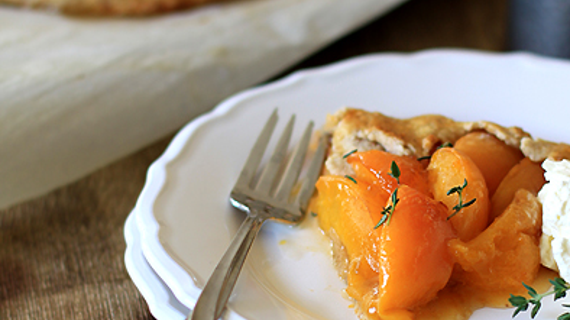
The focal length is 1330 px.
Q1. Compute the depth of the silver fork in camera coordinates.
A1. 53.1 cm

